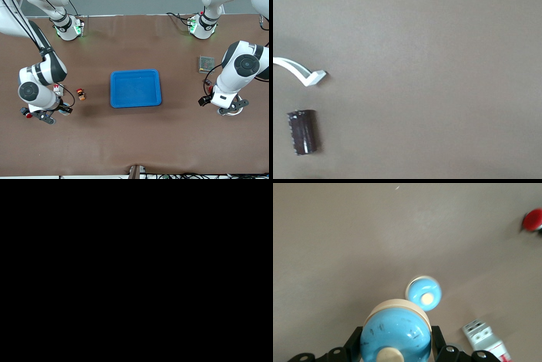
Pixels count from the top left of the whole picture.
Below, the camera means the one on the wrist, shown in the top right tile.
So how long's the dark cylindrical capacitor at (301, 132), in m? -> Somewhere around 0.062 metres.
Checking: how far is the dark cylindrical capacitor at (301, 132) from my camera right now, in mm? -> Approximately 416 millimetres.
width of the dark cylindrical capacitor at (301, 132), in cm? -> Somewhere near 3.6 centimetres.
